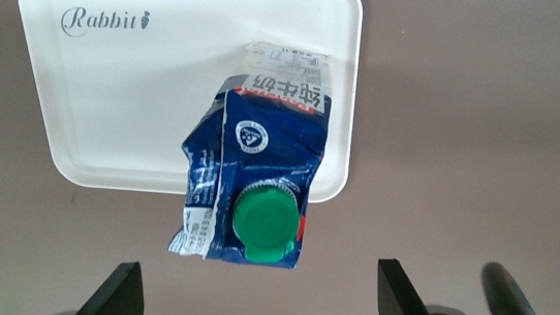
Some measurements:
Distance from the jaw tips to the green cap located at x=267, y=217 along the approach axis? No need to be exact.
~2 centimeters

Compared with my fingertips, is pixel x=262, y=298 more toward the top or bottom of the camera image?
bottom

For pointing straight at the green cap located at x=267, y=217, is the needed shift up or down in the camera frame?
up

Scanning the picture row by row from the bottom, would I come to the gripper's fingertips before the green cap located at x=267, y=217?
yes

